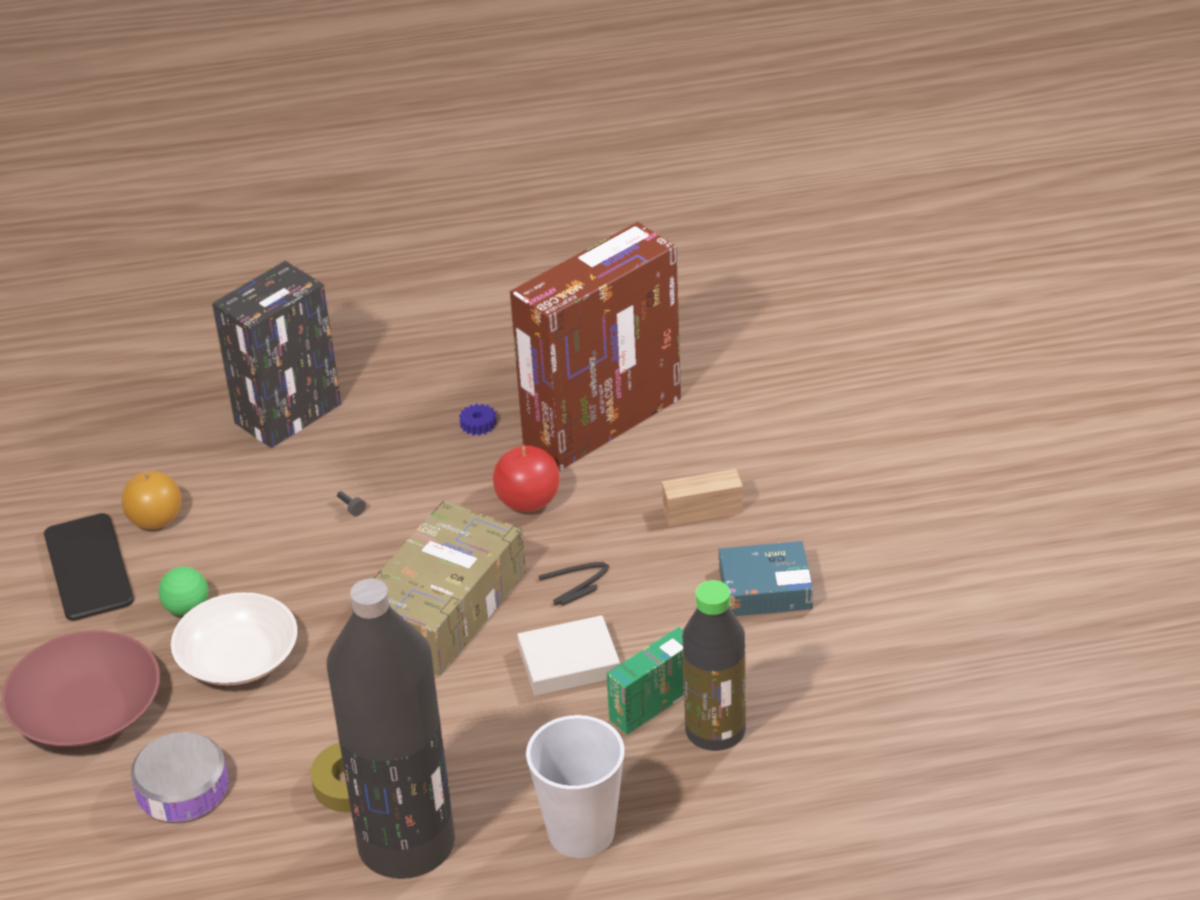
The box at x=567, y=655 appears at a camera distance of 230 centimetres.
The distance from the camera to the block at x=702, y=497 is 245 centimetres.
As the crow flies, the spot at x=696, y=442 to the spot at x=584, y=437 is 12 centimetres.
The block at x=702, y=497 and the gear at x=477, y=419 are 28 centimetres apart.
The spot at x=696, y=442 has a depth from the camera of 256 centimetres.
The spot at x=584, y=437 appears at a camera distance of 254 centimetres.
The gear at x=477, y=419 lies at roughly 259 centimetres from the camera.
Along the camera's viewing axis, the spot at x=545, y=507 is 249 centimetres out.
